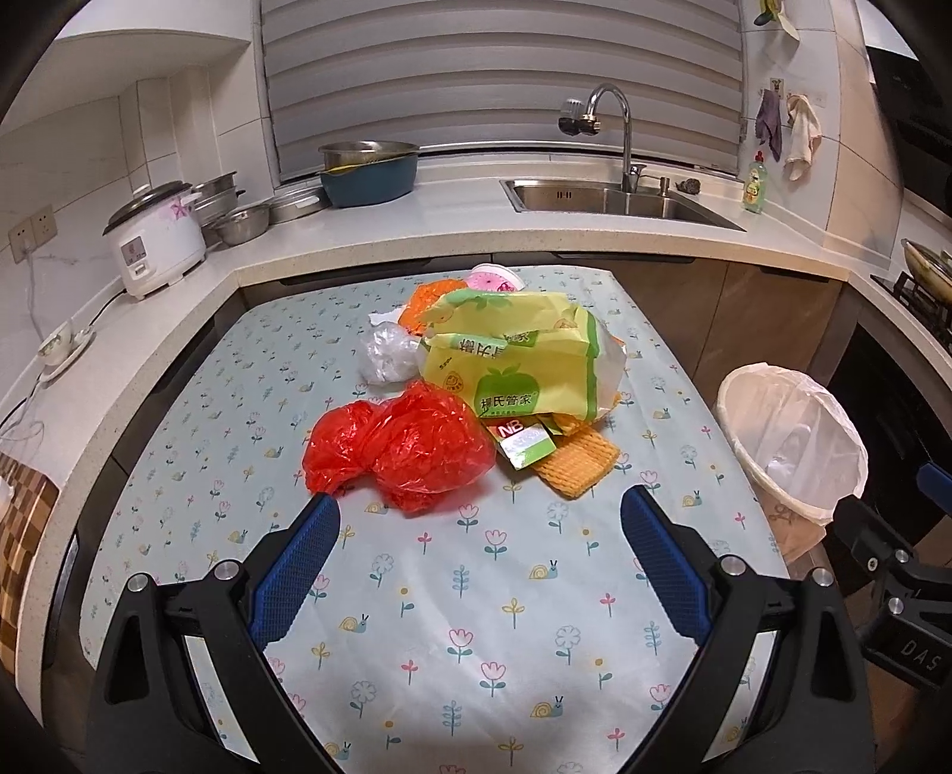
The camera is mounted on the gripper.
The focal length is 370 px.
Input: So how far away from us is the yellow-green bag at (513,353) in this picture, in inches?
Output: 10.2 in
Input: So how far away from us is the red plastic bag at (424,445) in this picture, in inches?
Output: 9.6 in
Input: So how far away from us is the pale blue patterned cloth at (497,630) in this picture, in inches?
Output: 7.7 in
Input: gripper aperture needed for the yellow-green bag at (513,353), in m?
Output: 0.092 m
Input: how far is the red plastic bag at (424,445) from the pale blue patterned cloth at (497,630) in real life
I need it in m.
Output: 0.134 m
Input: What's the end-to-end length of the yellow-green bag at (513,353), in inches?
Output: 6.0 in
